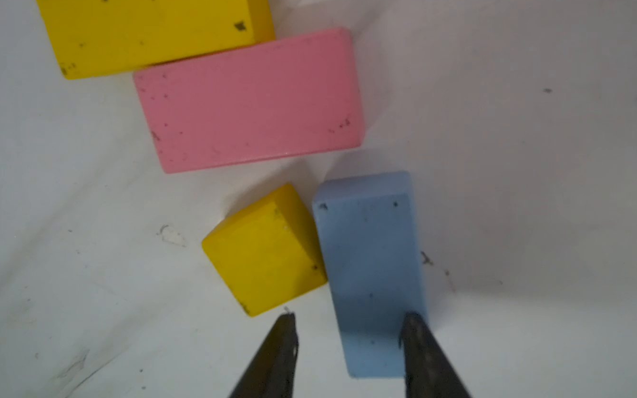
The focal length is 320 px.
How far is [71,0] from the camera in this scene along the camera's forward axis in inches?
3.42

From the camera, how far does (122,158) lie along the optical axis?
12.0 centimetres

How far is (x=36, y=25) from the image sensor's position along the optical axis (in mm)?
107

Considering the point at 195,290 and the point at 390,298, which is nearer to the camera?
the point at 390,298

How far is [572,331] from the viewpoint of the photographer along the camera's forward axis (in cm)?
10.6

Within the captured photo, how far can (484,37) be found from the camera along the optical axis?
7.8 centimetres

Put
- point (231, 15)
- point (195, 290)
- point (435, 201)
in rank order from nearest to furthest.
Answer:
point (231, 15), point (435, 201), point (195, 290)

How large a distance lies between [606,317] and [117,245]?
0.175 metres

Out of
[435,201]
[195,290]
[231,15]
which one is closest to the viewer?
[231,15]

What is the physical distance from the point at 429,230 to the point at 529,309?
4.3 centimetres

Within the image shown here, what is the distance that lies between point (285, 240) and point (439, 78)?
0.208ft

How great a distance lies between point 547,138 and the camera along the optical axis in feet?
0.277

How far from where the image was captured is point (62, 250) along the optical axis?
0.142 meters

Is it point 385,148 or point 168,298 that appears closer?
point 385,148

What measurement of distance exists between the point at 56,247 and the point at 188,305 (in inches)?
2.26

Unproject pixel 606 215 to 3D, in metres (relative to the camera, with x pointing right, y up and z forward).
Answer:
(0.086, -0.005, 0.089)

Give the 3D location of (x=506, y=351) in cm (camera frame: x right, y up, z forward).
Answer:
(6.7, -5.0, 11.5)

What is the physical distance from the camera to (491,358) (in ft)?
0.386

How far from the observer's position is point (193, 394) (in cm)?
15.8

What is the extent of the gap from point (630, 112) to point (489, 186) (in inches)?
1.58

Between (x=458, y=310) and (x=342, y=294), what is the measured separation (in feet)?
0.151

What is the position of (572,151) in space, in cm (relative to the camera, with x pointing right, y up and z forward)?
(7.3, 1.3, 8.4)
